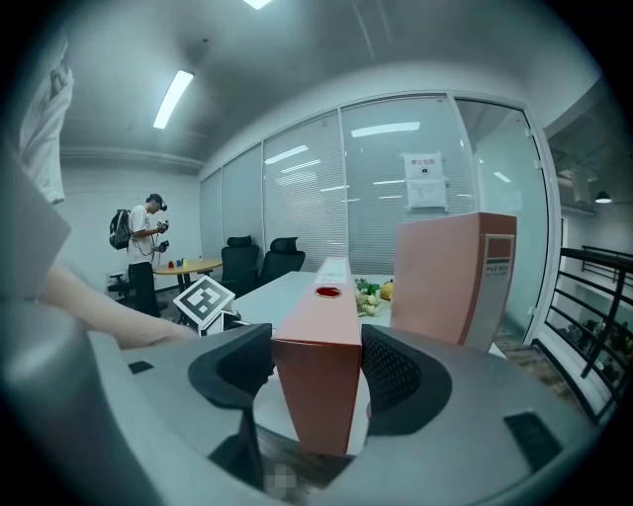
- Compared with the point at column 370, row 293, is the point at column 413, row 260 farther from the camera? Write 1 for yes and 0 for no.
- 0
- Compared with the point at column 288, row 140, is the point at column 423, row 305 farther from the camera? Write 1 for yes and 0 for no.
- 0
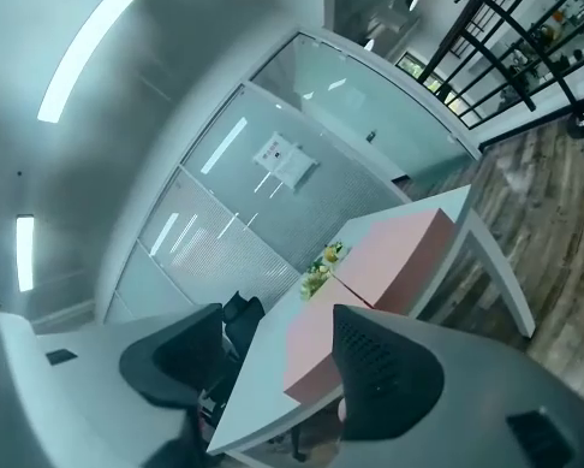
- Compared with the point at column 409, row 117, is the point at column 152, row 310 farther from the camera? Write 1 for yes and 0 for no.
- 1
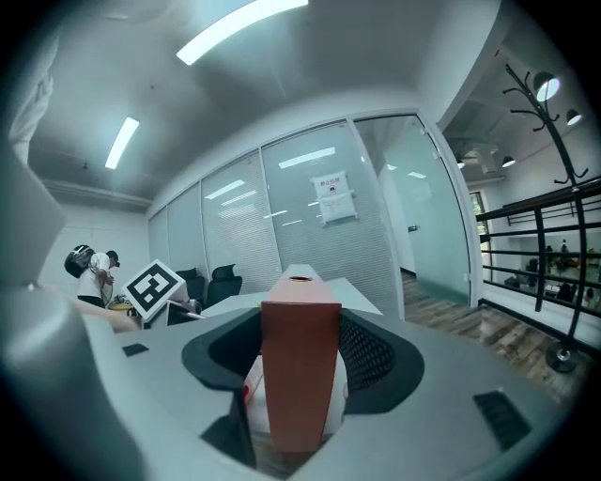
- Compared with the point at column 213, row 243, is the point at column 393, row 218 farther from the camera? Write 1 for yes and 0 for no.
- 1
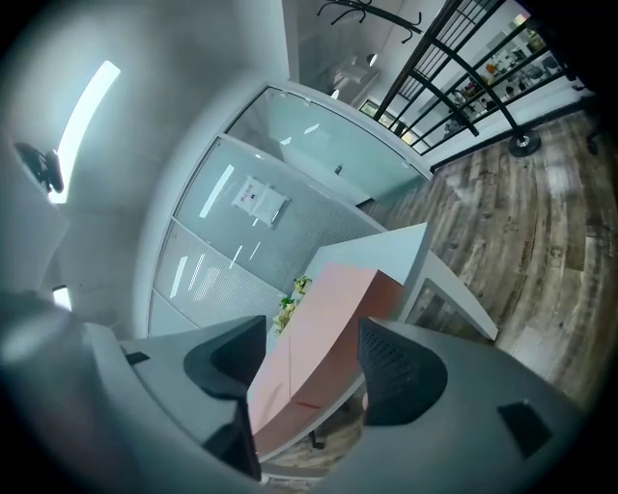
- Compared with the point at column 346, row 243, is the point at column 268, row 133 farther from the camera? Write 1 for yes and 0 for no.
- 1
